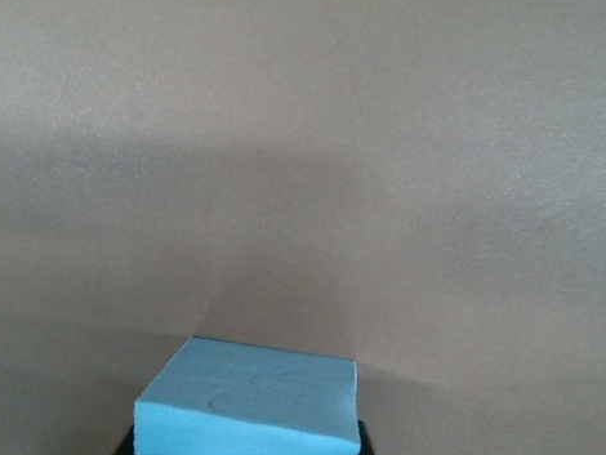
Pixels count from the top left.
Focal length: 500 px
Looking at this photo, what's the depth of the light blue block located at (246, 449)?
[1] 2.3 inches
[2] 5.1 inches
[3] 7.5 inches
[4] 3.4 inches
[2] 5.1 inches
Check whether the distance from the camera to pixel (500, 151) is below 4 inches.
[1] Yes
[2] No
[2] No
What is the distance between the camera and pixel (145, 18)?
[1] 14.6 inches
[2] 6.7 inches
[2] 6.7 inches
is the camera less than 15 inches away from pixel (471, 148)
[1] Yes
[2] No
[1] Yes
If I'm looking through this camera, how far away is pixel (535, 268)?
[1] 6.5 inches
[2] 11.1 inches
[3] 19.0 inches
[1] 6.5 inches
